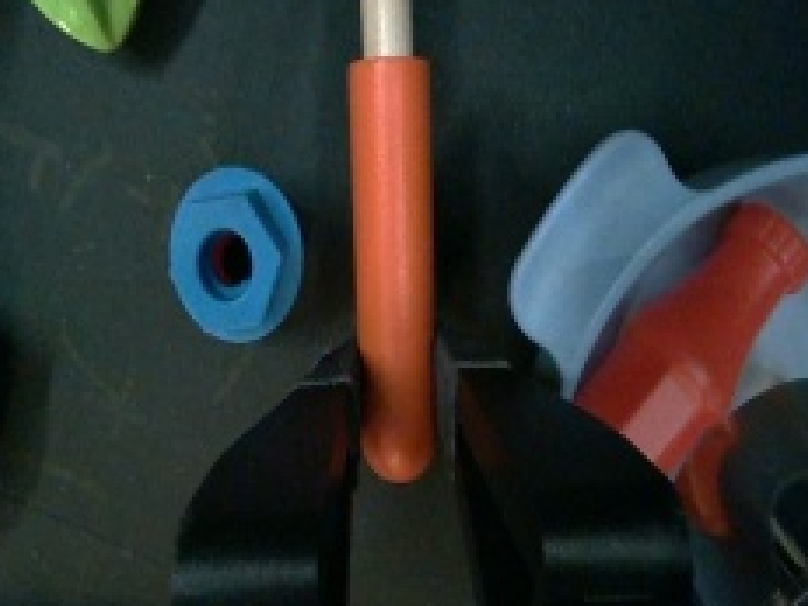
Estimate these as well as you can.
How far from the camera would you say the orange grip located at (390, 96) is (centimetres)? 11.9 centimetres
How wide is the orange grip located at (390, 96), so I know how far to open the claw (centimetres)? 1.7 centimetres
